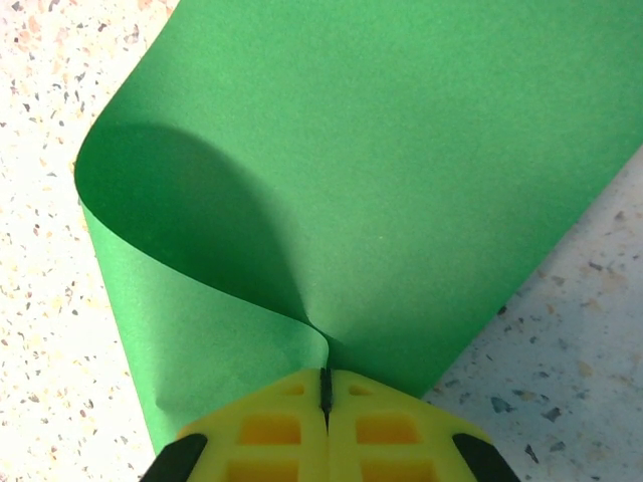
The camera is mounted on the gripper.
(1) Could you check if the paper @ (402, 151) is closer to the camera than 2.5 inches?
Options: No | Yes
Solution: No
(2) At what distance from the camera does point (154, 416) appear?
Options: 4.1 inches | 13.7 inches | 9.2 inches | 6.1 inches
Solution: 4.1 inches
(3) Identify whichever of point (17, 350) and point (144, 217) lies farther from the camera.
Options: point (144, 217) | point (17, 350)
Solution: point (17, 350)
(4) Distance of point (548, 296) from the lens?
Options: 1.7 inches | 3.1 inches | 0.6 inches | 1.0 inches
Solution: 3.1 inches
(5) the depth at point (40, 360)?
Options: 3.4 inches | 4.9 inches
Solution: 4.9 inches
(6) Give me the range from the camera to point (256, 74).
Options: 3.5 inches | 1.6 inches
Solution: 3.5 inches
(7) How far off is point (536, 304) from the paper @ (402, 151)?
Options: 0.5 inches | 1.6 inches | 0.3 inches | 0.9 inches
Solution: 1.6 inches
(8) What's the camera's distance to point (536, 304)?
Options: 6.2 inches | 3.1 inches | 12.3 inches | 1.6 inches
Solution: 3.1 inches
